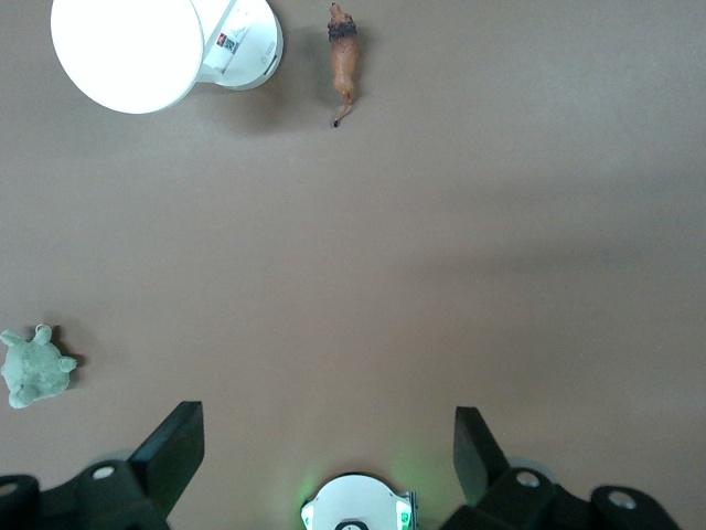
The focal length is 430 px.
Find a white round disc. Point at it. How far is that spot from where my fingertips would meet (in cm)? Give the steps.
Where the fingertips would meet: at (329, 431), depth ≈ 16.4 cm
White round disc: at (130, 52), depth ≈ 33.8 cm
Forward = object depth − fingertip depth = 33.8 − 16.4 = 17.4 cm
Right of the fingertips ≈ -17.0 cm
Down from the fingertips ≈ -23.5 cm
Total distance = √(forward² + right² + down²) = √(17.4² + (-17.0)² + (-23.5)²) = 33.8 cm
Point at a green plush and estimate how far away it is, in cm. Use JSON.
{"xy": [35, 370], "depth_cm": 63.0}
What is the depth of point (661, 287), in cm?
62.5
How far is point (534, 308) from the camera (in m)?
0.636
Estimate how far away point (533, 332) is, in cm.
64.6
